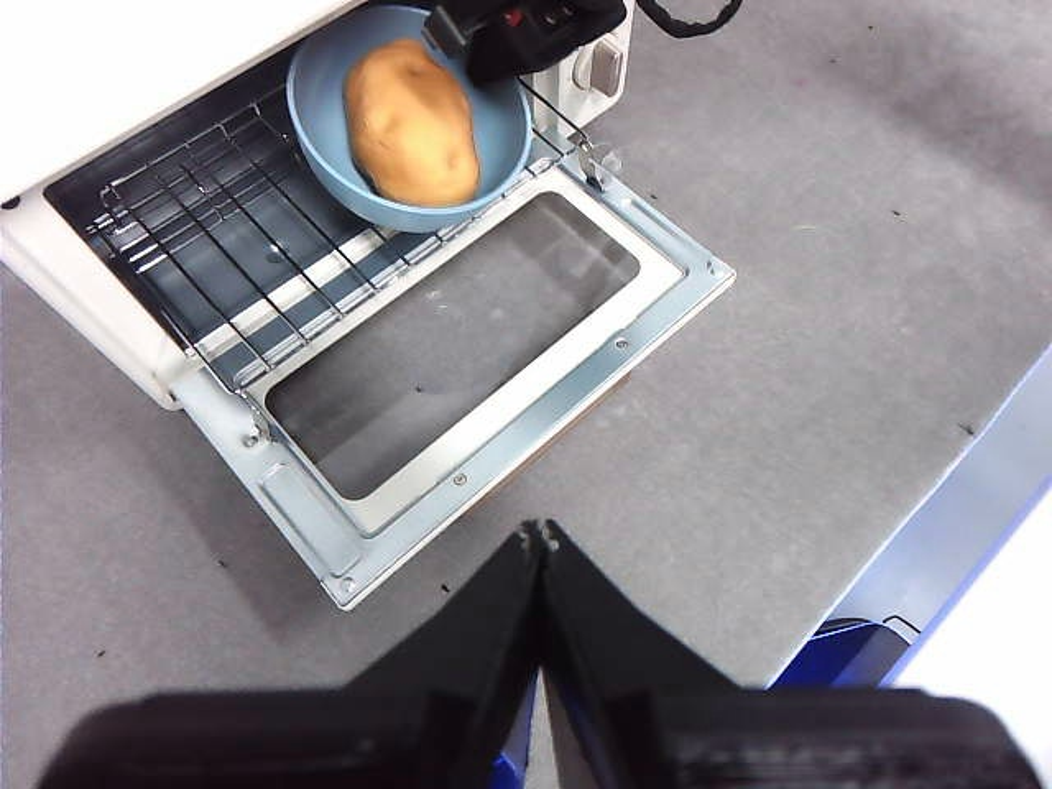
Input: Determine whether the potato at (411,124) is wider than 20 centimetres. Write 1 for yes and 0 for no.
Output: 0
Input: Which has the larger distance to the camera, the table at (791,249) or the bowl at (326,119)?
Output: The table
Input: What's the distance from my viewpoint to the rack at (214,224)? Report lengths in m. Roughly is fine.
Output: Approx. 0.49 metres
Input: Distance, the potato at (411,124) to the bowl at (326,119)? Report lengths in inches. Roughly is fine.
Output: Approx. 2 inches
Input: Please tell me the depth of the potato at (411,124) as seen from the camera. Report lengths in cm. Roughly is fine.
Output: Approx. 39 centimetres
